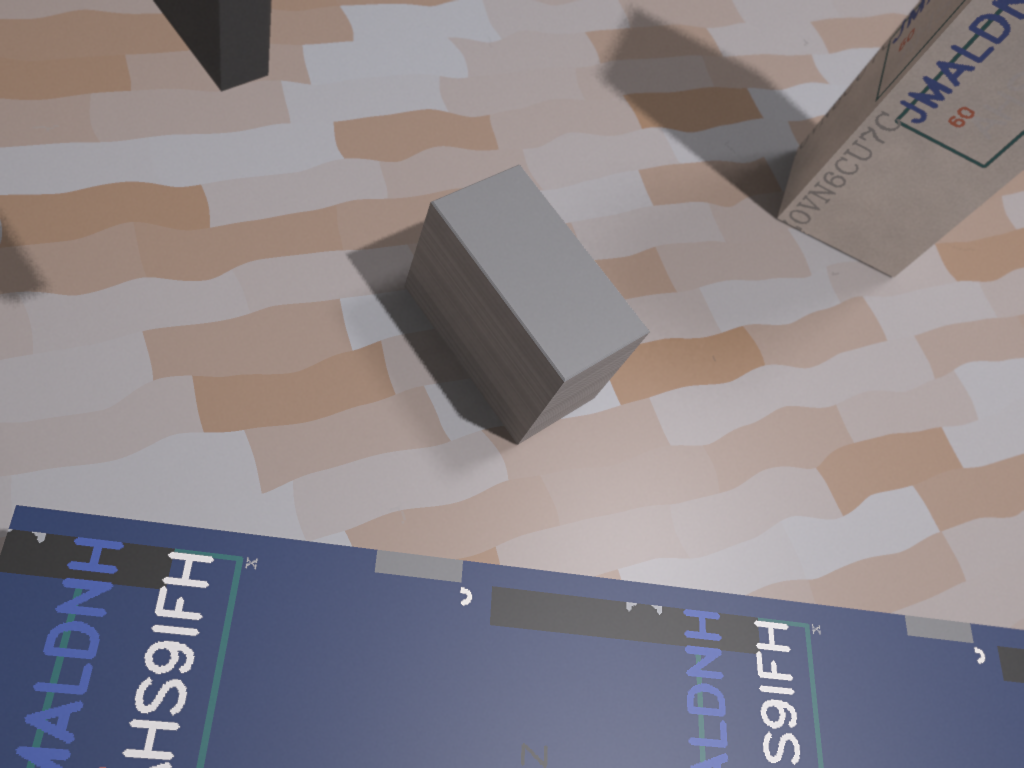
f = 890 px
the surface at <924, 727> to the surface at <243, 764> straight line: 5.9 inches.
camera-to-surface at <243, 764> distance: 6.5 inches.
the block at pixel <520, 301> distance from viewpoint: 8.4 inches.
the surface at <365, 697>–the block at pixel <520, 301> distance: 3.8 inches.
Euclidean distance the surface at <325, 690> to the surface at <154, 301>: 4.6 inches.
